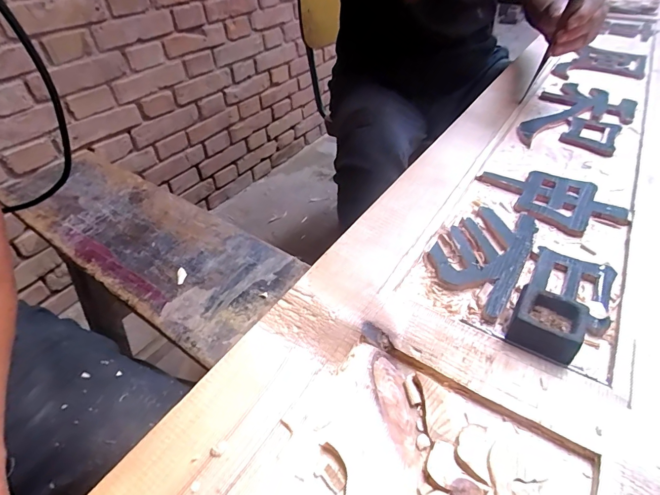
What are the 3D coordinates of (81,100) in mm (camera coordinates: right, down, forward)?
(-624, -369, 979)

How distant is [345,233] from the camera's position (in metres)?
0.395

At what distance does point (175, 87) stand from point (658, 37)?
1.312 meters

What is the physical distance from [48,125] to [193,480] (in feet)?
3.298

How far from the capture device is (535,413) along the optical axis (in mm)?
260

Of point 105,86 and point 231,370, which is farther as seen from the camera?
point 105,86

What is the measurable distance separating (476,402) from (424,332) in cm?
6.1

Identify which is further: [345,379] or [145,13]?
[145,13]

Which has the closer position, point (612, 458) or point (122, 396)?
point (612, 458)

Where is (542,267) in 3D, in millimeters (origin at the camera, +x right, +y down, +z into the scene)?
(200, 18, 367)

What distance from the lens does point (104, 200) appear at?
1.743 ft

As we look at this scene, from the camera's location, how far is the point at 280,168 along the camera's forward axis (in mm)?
1705

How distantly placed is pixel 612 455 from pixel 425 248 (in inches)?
8.29

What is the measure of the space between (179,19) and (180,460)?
1263mm

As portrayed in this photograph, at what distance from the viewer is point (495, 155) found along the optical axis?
20.83 inches

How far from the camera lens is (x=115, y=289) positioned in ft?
1.340

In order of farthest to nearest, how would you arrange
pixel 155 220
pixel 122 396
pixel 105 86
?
pixel 105 86
pixel 155 220
pixel 122 396

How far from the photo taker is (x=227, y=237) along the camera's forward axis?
0.463m

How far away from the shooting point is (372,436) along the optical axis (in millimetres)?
256

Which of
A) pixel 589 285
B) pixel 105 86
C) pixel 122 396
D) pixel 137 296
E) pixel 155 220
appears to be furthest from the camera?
pixel 105 86

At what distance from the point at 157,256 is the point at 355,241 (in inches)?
9.06

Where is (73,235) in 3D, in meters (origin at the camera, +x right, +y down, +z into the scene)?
(-0.312, -0.014, 0.474)

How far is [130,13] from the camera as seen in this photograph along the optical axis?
102.2cm
